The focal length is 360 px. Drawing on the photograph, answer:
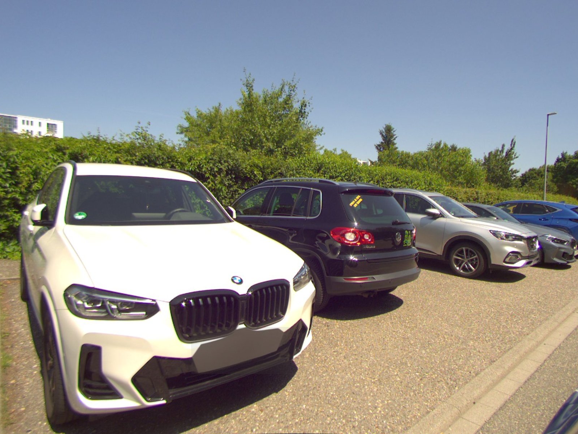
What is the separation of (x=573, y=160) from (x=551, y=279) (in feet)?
278

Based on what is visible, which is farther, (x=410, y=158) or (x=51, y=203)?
(x=410, y=158)

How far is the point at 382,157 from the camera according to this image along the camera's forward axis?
72.3ft

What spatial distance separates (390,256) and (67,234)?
329cm

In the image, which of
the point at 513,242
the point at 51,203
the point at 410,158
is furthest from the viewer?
the point at 410,158

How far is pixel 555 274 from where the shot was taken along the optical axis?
748 cm

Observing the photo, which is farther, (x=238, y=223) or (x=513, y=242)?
(x=513, y=242)

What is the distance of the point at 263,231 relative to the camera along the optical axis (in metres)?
3.41

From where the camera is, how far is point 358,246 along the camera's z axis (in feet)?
13.4

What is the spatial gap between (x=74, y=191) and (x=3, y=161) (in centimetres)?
422

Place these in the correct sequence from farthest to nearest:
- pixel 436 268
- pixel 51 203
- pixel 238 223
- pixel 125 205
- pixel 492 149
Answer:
1. pixel 492 149
2. pixel 436 268
3. pixel 125 205
4. pixel 238 223
5. pixel 51 203

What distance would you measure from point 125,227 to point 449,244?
6.31 m

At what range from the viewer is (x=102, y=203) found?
417 centimetres

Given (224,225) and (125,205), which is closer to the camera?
(224,225)

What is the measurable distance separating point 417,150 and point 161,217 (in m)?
20.6

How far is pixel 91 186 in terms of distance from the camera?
12.5 feet

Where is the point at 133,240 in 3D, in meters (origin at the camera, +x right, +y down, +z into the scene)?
(-1.09, 0.16, 2.54)

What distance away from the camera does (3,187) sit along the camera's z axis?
6285 millimetres

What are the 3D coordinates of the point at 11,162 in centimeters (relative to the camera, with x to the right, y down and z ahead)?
(-480, -91, 633)

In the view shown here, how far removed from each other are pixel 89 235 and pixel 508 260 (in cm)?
669

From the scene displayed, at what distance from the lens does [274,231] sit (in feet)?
10.7

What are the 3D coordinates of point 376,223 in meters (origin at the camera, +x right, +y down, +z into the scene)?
(1.07, 0.08, 4.34)

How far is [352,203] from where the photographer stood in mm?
4352
